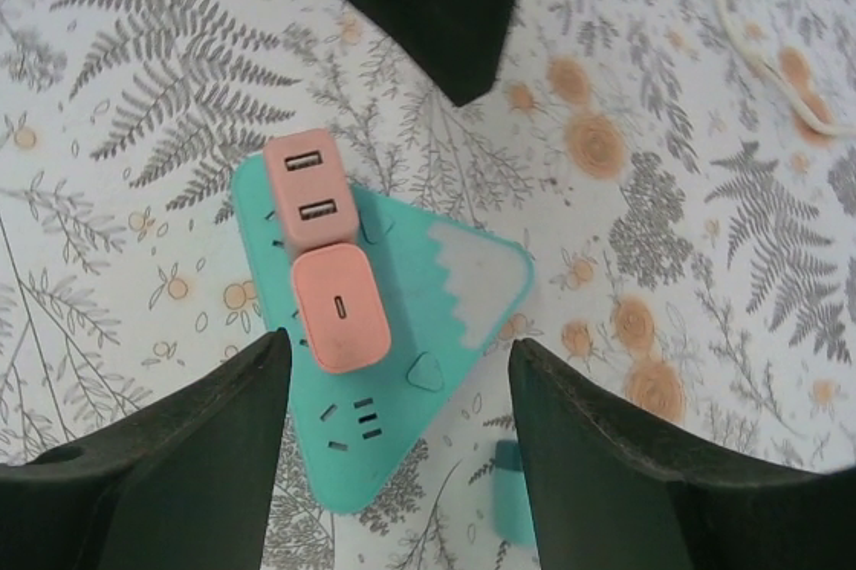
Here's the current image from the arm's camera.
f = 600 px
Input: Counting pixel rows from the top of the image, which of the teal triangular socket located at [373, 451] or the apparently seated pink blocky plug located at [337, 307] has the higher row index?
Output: the teal triangular socket
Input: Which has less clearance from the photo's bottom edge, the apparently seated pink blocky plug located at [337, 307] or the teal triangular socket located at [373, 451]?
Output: the teal triangular socket
